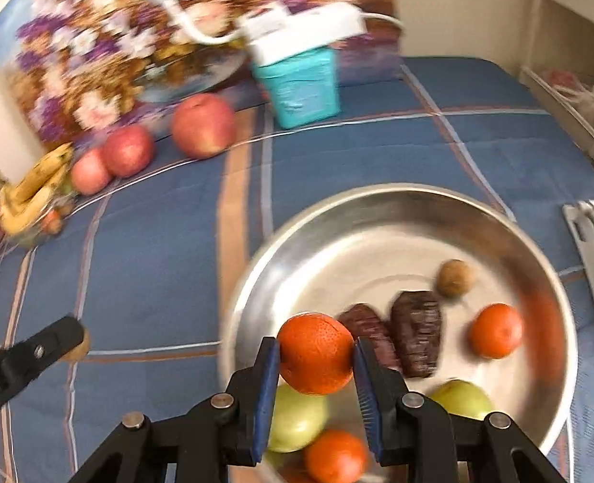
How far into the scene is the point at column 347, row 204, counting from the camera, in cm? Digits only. 21
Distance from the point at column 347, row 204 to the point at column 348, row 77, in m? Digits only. 0.23
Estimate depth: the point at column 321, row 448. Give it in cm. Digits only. 13
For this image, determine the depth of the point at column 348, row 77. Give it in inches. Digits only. 13
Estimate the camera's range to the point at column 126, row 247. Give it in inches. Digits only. 11
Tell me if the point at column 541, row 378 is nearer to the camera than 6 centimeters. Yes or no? No
